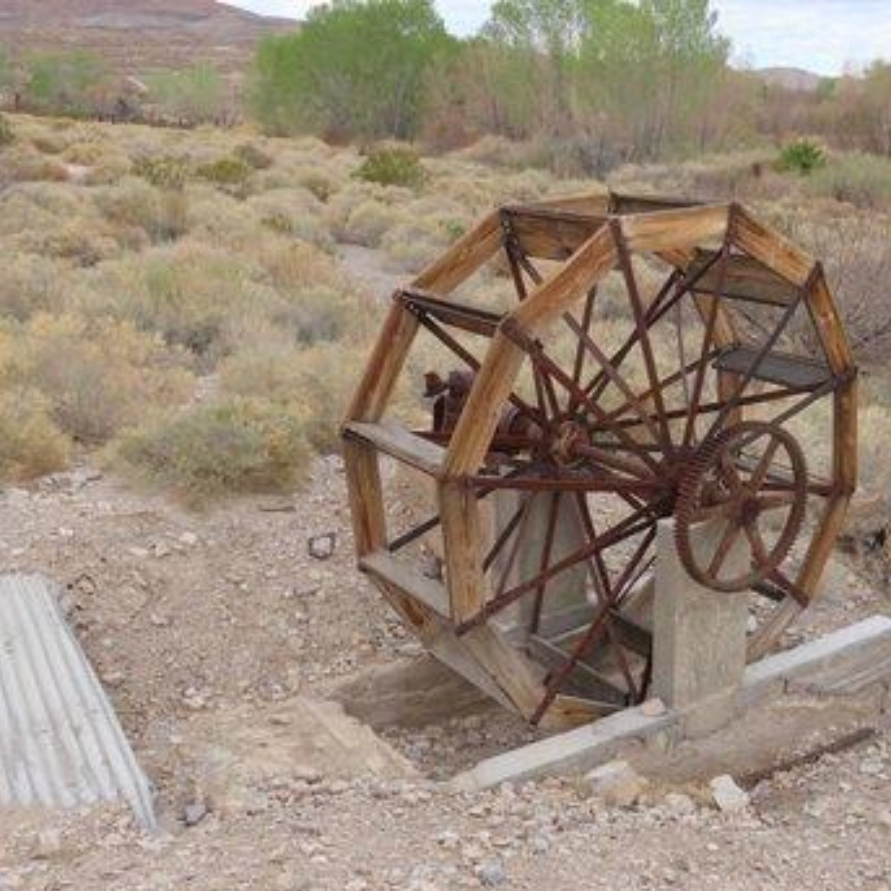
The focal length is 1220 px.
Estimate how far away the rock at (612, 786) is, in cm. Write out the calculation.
Opposite edges: (586, 781), (647, 781)
True size ≈ 23.2 cm
Size in pixels = 647 - 586 = 61 px
Distance from the camera = focal length * true size / size in pixels = 1220 * 23.2 / 61 = 464.0 cm
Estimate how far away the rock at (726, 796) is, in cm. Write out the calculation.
Opposite edges: (708, 793), (749, 793)
True size ≈ 15.5 cm
Size in pixels = 749 - 708 = 41 px
Distance from the camera = focal length * true size / size in pixels = 1220 * 15.5 / 41 = 461.2 cm
